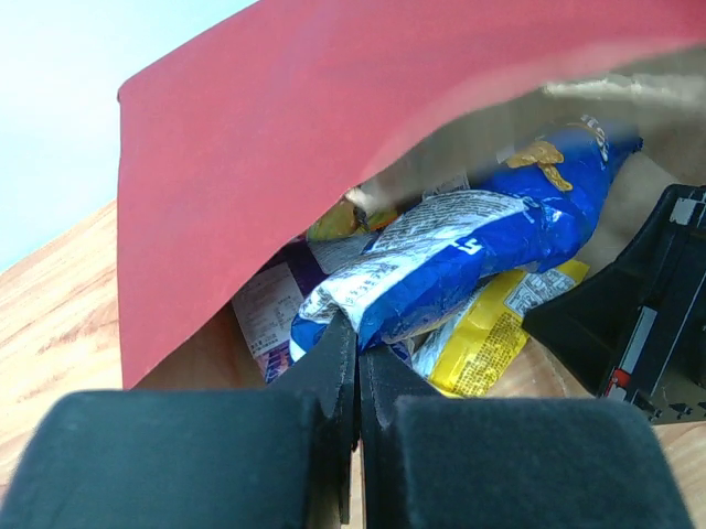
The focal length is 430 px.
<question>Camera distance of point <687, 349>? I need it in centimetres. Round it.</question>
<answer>16</answer>
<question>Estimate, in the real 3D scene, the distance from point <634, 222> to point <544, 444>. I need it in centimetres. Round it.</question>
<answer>30</answer>
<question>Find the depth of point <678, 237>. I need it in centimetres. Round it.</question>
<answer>16</answer>
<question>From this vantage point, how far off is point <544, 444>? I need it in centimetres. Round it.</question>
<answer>3</answer>
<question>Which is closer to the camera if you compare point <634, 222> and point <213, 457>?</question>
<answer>point <213, 457></answer>
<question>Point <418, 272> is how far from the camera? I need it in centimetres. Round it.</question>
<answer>12</answer>
